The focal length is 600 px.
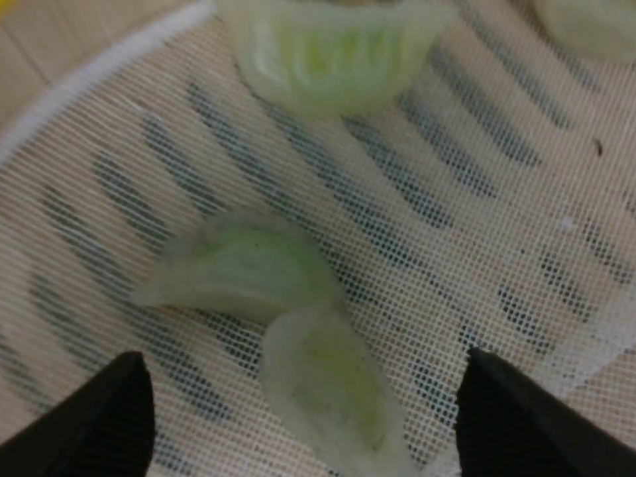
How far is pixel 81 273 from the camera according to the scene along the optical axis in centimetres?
13.8

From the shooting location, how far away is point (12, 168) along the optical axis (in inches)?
5.42

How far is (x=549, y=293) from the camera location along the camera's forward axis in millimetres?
149

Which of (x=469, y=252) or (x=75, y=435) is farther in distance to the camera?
(x=469, y=252)

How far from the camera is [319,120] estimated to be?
150mm

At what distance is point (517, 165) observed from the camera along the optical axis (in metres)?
0.15

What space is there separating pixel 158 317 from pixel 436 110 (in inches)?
3.39

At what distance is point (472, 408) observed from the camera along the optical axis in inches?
4.40

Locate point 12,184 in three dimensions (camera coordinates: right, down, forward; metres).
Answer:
(-0.072, -0.013, 0.138)

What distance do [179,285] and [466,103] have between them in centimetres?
8.6

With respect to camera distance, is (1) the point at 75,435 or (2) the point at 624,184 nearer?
(1) the point at 75,435

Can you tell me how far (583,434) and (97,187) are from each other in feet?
0.37

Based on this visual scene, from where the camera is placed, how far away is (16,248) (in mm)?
137

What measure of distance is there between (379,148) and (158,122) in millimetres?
55

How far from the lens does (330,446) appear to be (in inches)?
4.95

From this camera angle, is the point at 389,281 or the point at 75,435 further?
the point at 389,281

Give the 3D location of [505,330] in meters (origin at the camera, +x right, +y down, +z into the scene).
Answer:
(0.045, 0.022, 0.146)

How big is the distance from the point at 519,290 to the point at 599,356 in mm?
25

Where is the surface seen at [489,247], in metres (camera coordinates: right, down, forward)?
(0.042, 0.002, 0.150)

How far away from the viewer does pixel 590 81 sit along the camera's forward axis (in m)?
0.16

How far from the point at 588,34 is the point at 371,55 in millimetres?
61
